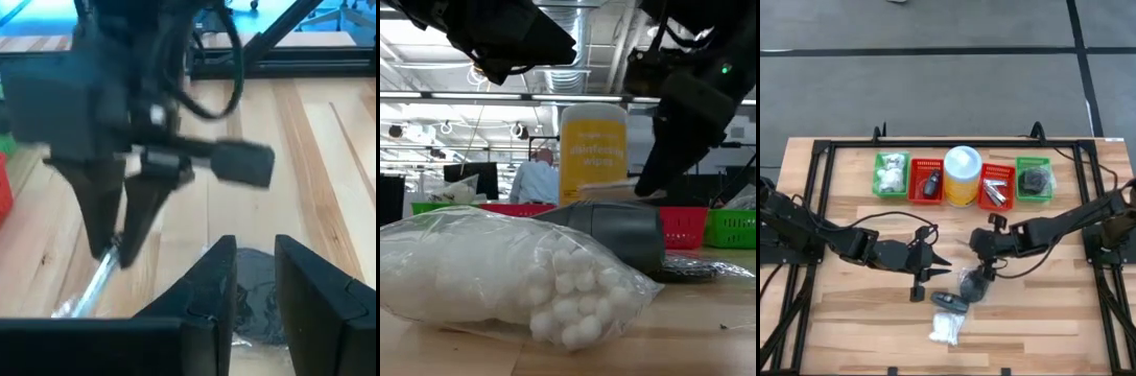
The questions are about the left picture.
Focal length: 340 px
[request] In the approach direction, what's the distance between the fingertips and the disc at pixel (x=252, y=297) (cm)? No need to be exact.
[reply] 13
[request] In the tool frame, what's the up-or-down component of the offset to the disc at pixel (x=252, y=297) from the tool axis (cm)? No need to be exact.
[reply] 12 down
